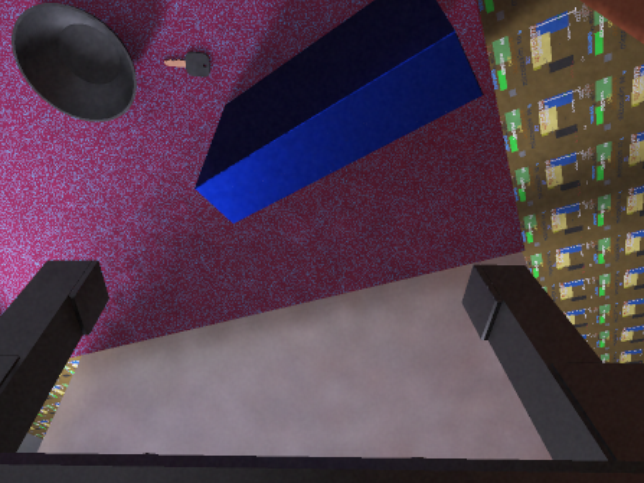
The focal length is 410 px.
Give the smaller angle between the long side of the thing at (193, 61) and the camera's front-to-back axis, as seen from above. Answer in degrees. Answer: 84
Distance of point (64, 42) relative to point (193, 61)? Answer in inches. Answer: 5.6
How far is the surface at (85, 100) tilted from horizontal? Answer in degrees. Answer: 51
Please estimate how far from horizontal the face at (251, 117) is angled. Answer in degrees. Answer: 90
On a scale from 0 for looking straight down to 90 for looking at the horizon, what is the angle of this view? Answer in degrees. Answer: 47
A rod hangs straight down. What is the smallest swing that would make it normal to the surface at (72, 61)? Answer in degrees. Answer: 2
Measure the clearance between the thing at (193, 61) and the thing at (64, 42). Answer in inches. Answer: 1.3
